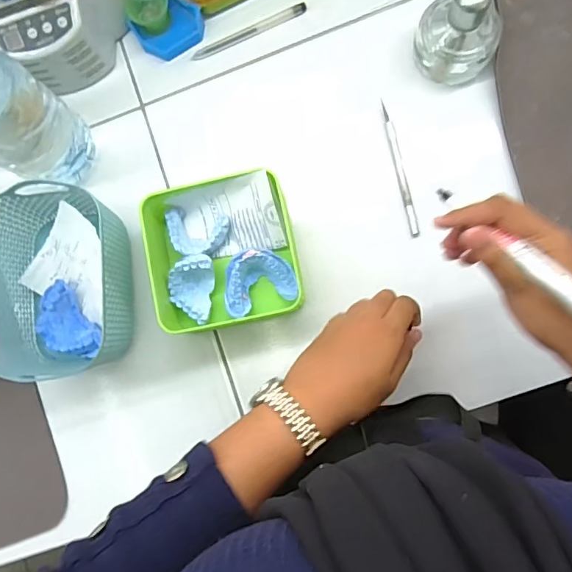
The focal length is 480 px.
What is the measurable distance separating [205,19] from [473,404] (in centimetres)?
47.3

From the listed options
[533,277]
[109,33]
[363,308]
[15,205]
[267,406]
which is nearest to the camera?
[533,277]

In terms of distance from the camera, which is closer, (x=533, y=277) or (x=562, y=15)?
(x=533, y=277)

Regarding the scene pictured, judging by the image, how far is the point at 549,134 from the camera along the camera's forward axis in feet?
1.529

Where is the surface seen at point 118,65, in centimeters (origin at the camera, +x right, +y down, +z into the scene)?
(-18.0, -23.7, 51.2)

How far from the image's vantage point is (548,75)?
1.538ft

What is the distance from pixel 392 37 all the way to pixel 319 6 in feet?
0.273

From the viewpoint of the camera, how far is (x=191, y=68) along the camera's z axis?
51.0cm

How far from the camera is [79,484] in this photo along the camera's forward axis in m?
0.483

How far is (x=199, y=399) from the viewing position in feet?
1.611

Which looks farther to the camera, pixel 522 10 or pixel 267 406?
pixel 522 10

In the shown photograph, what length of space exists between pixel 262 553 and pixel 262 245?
301 mm

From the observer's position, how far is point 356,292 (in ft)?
1.596

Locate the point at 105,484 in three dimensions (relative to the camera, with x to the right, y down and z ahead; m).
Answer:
(-0.181, 0.198, 0.483)

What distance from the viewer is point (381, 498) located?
0.674 feet

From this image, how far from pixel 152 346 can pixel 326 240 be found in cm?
20.6

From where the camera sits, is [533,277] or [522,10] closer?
[533,277]

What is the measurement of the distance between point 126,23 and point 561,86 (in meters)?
0.440

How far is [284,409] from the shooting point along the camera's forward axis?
34.0cm

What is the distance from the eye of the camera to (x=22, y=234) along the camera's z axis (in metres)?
0.479

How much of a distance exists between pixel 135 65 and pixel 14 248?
0.230 metres

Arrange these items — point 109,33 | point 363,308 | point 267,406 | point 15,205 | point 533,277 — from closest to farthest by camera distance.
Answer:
point 533,277, point 267,406, point 363,308, point 15,205, point 109,33

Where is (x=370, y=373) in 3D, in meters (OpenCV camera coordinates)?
(0.061, 0.064, 0.355)
